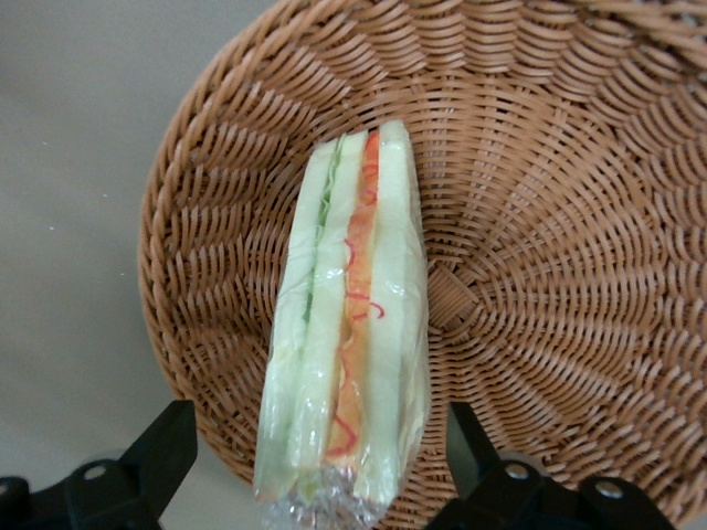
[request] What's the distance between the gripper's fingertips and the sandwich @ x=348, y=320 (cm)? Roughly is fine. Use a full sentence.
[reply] The gap from the gripper tips to the sandwich @ x=348, y=320 is around 4 cm.
